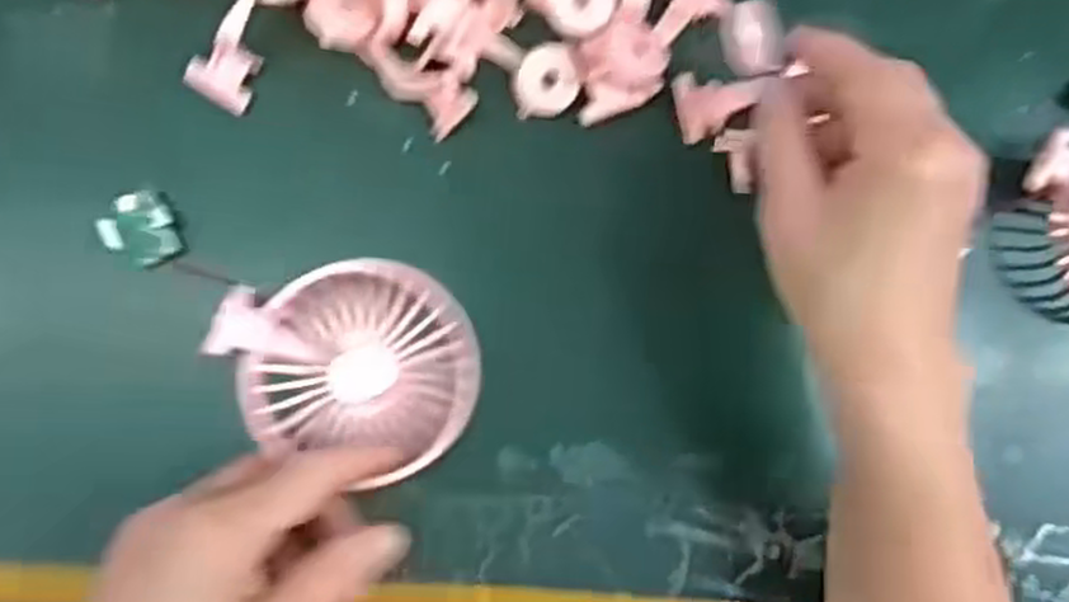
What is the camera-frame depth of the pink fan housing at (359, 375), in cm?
40.8
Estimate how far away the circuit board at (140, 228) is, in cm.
41.2
